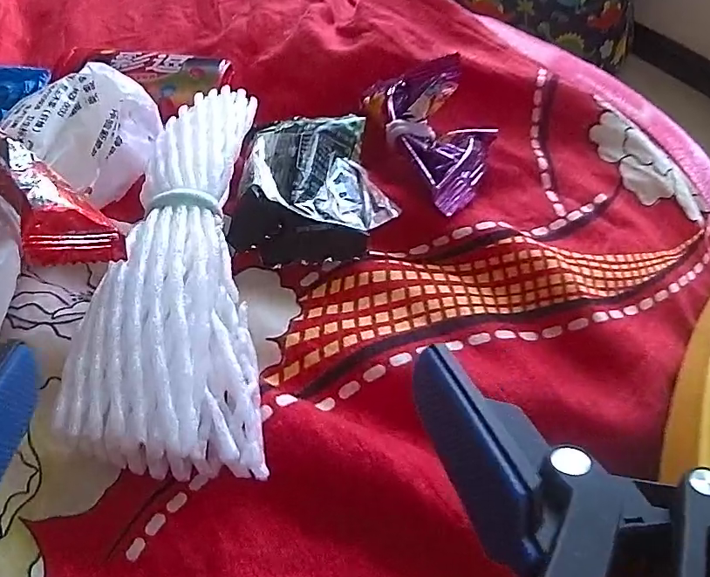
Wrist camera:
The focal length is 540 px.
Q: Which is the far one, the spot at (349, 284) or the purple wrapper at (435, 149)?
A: the purple wrapper at (435, 149)
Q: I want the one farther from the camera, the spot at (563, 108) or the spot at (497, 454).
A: the spot at (563, 108)
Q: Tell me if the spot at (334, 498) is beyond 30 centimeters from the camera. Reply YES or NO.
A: NO
